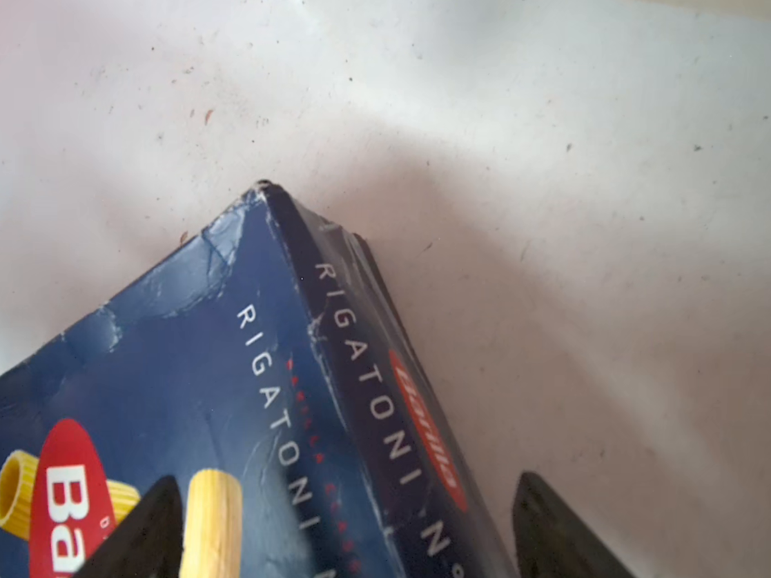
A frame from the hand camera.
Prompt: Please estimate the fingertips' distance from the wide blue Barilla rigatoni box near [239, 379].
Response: 40 millimetres

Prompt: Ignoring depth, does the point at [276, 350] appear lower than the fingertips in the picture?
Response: no

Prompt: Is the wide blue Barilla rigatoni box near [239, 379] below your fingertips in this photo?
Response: no

